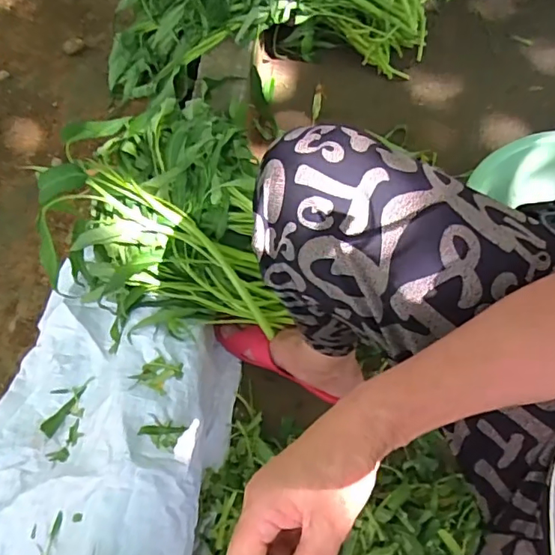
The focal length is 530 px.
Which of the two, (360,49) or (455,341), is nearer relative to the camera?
(455,341)

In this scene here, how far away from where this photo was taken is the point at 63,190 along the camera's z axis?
66.3cm

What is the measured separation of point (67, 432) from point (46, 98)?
73.8cm

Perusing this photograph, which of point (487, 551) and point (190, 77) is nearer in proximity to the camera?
point (487, 551)

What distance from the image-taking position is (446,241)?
0.381m

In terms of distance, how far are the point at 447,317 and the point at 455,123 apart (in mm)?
770

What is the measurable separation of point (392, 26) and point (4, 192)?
2.742 feet

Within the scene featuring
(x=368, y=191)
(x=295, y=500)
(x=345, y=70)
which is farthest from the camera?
(x=345, y=70)

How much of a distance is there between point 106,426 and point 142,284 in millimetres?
185

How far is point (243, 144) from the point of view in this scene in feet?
2.651

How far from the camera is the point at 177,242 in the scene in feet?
2.328

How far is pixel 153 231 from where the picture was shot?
702 mm

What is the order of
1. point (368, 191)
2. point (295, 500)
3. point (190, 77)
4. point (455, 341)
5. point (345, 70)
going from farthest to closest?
point (345, 70) → point (190, 77) → point (368, 191) → point (455, 341) → point (295, 500)

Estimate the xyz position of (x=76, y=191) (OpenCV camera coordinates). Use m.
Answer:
(-0.250, -0.109, 0.662)

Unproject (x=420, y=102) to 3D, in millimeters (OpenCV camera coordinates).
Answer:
(298, -366, 1080)

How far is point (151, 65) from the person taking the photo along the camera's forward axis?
1.099m

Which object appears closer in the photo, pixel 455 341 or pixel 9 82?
pixel 455 341

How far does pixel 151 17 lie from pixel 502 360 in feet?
3.180

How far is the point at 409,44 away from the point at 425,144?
0.885 feet

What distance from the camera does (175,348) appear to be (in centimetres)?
70.5

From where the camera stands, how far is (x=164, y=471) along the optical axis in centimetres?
65.0

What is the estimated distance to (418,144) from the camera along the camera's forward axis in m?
0.994

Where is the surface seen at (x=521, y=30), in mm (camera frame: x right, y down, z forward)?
(535, -542, 1125)
